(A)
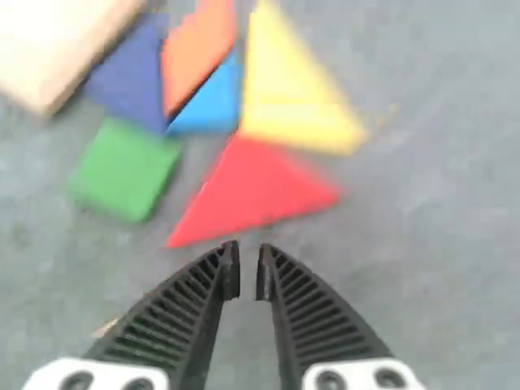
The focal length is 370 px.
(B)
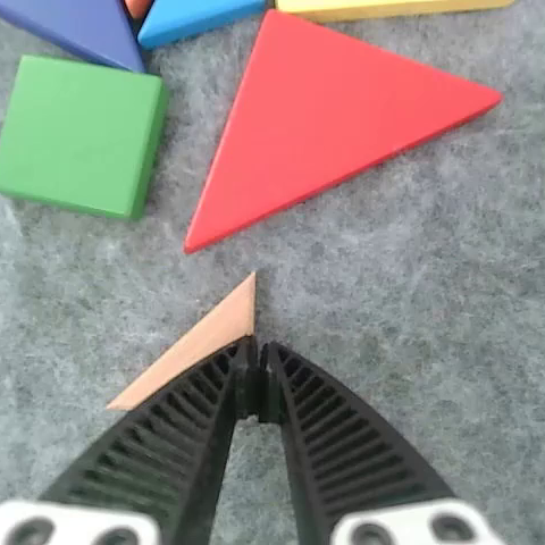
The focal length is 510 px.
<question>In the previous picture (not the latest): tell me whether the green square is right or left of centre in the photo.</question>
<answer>Left</answer>
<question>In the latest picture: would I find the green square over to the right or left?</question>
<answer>Left</answer>
